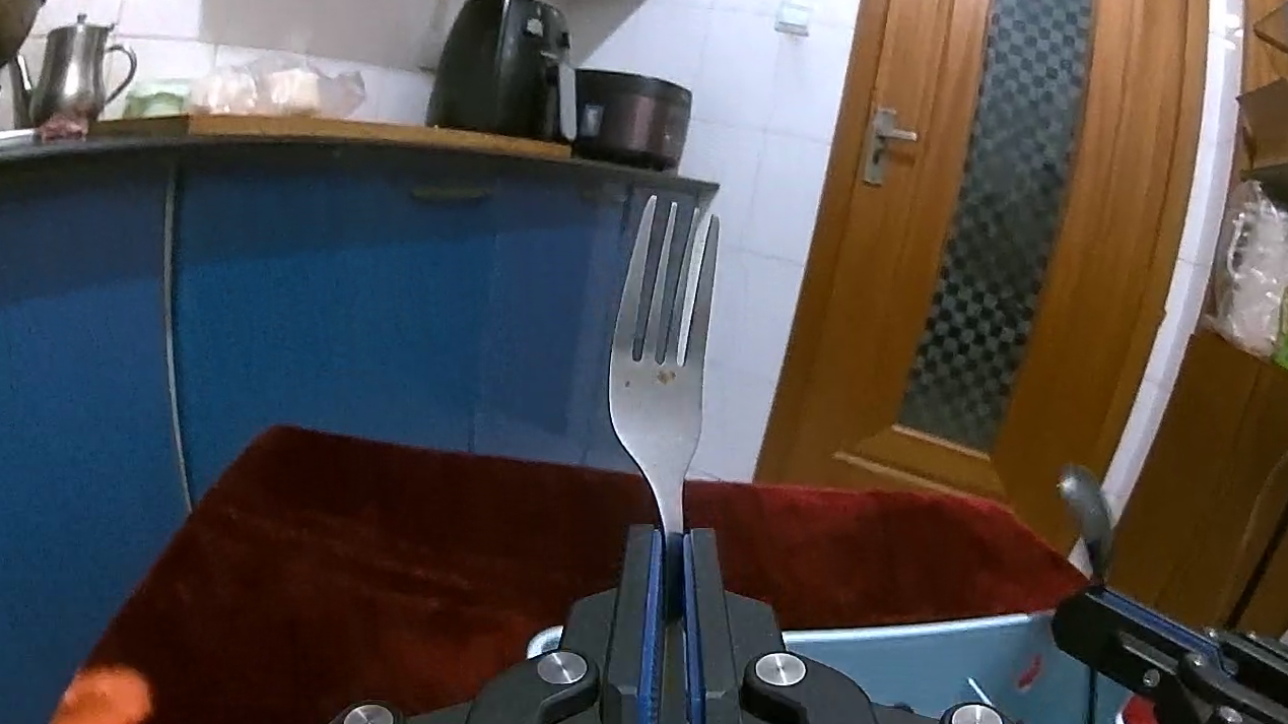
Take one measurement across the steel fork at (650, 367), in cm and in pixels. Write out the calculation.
True size ≈ 2.1 cm
Opposite edges: (610, 364), (703, 372)
Size in pixels = √((703 − 610)² + (372 − 364)²) = 93 px
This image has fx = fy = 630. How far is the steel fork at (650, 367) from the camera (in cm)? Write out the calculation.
Depth = focal length × true size ÷ size in pixels = 630 × 2.1 ÷ 93 = 14.2 cm
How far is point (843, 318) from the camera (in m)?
1.43
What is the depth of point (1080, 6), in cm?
103.6
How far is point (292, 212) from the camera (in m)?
0.50
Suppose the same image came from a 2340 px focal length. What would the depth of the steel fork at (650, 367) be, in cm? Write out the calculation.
Depth = focal length × true size ÷ size in pixels = 2340 × 2.1 ÷ 93 = 52.8 cm
